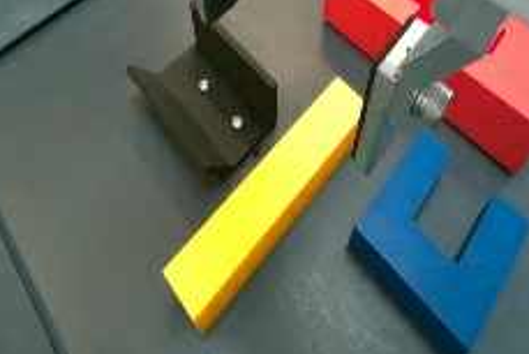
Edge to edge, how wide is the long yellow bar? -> 4.6 centimeters
